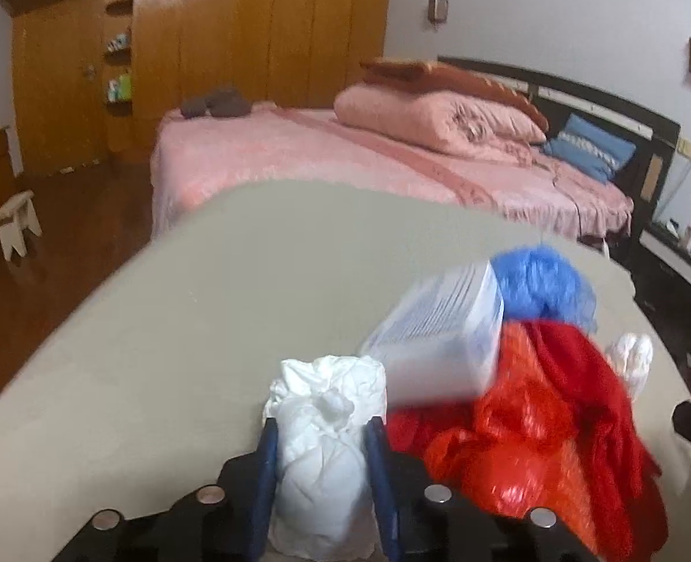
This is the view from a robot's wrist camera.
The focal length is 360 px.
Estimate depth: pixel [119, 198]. 1917 millimeters
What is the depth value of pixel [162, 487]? 120 millimeters
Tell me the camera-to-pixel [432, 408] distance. 154 millimeters
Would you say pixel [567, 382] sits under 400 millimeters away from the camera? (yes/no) yes
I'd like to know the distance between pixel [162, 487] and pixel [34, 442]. 84 millimeters
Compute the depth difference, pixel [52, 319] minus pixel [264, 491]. 891 millimeters
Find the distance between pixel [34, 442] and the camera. 117 millimeters
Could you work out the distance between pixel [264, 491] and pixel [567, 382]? 168 millimeters
